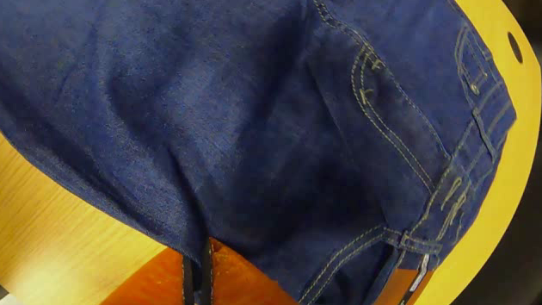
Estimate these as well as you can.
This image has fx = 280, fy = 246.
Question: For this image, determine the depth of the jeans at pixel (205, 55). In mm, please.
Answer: 125 mm

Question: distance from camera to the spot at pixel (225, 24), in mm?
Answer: 126 mm

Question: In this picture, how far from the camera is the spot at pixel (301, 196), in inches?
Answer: 5 in

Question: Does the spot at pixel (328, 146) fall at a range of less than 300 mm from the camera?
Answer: yes

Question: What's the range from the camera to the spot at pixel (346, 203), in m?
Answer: 0.15 m

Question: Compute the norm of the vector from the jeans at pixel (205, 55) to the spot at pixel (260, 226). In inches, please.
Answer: 4 in

